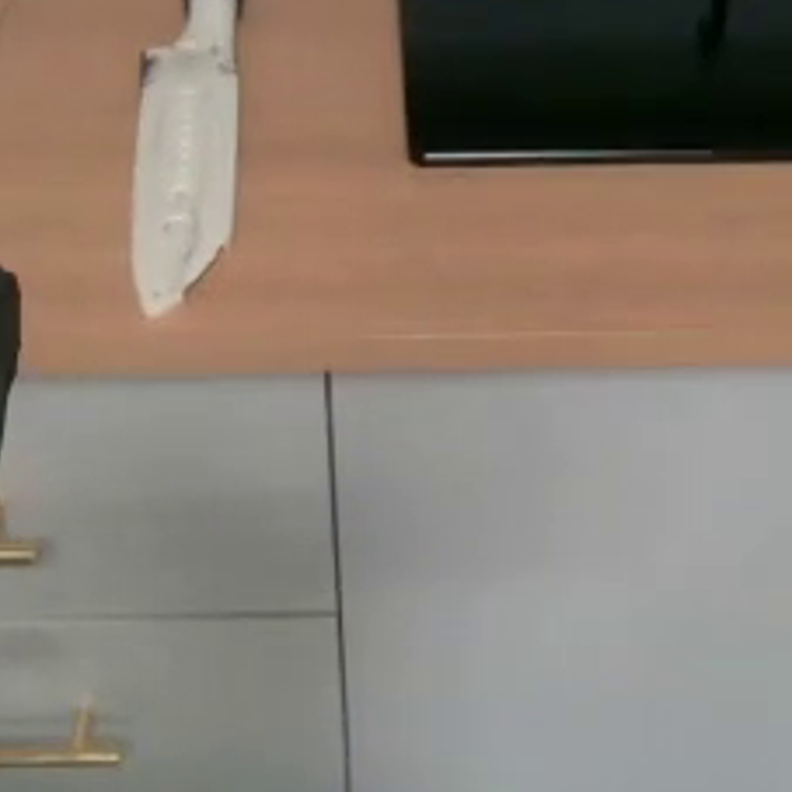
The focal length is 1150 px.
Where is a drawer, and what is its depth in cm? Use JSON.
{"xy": [211, 692], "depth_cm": 73.8}
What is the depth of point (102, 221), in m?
0.465
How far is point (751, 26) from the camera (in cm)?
56.1
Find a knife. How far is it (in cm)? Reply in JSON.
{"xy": [186, 109], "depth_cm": 49.1}
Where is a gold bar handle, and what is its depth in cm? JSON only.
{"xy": [15, 549], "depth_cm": 55.6}
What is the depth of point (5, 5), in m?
0.566
